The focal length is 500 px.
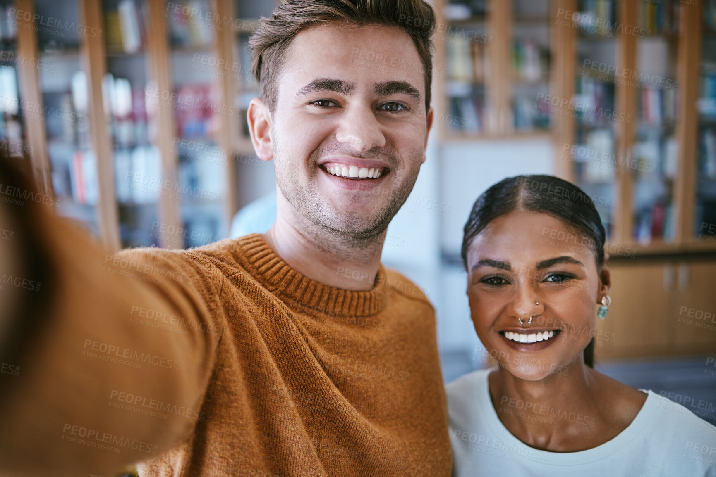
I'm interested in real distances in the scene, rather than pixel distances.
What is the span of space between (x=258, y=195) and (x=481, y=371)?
3437 millimetres

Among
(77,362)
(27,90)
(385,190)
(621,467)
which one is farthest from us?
(27,90)

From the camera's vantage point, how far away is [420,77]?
3.48ft

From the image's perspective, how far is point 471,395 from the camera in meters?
1.07

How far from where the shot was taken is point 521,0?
3.99 meters

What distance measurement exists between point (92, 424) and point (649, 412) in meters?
0.87

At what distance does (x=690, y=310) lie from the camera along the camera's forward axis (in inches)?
157

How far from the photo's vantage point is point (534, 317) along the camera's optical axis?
3.00 ft

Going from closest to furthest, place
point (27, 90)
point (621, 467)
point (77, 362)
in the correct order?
point (77, 362) < point (621, 467) < point (27, 90)

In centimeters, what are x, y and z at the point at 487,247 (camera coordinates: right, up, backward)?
(25, -2, -98)

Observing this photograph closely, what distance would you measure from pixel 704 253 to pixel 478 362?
2159 millimetres

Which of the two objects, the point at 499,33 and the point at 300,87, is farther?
the point at 499,33

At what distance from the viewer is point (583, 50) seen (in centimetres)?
399

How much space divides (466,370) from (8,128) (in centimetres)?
401

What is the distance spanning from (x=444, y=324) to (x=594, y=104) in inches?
85.4

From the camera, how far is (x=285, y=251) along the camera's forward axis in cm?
104

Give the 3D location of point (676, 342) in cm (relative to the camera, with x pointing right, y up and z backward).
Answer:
(253, -83, -396)

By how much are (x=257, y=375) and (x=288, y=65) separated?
1.97 ft

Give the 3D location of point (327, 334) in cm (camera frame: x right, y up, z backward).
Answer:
(-6, -18, -93)

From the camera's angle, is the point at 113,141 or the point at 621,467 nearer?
the point at 621,467

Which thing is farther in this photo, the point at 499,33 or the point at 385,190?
the point at 499,33

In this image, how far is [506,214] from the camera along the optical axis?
98 cm

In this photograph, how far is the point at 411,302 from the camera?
1.24 m
